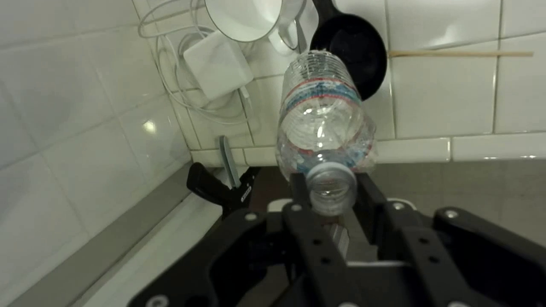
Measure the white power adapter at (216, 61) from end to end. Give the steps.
Real size ≈ 7.6 cm
Edges: (203, 39), (233, 90)
Size in the image = √((233 - 203)² + (90 - 39)²) = 59 px
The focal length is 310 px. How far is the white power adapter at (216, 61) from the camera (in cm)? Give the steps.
Depth = focal length · real size / size in the image = 310 · 7.6 / 59 = 39.9 cm
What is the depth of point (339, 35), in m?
0.37
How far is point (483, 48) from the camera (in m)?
0.34
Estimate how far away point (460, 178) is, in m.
1.28
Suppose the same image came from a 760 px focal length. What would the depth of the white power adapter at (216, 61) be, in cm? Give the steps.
Depth = focal length · real size / size in the image = 760 · 7.6 / 59 = 97.9 cm
